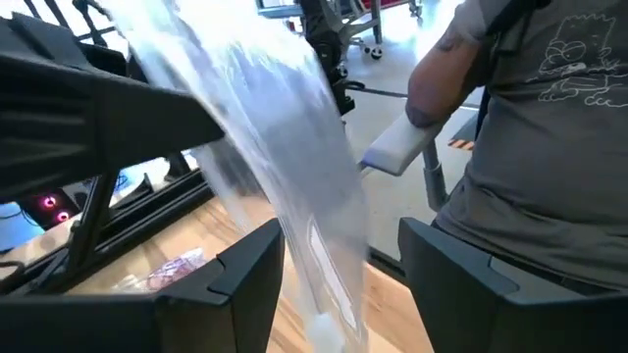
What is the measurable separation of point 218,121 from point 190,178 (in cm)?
42.9

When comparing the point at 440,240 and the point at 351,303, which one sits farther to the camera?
the point at 351,303

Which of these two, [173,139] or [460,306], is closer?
[460,306]

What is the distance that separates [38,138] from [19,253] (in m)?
0.54

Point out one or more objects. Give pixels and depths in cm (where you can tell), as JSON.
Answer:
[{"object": "bag", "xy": [293, 168]}, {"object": "grey shirt", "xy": [549, 147], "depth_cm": 48.0}]

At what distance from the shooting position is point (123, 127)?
0.09m

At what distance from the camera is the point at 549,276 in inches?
18.19

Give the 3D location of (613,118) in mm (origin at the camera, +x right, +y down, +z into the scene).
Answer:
(413, -85, 437)

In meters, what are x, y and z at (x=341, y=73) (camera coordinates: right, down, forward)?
(0.048, -0.196, 0.587)

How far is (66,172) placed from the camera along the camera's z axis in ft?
0.30

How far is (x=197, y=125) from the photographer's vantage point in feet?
0.33

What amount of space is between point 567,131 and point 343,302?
51.3 cm

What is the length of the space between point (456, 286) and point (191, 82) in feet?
0.30

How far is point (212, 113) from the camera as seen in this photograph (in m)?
0.10

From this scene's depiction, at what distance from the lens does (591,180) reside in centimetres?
44.1

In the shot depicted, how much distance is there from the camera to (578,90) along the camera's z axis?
472 millimetres

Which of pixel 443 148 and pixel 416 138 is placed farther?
pixel 443 148

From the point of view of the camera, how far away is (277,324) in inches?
11.21
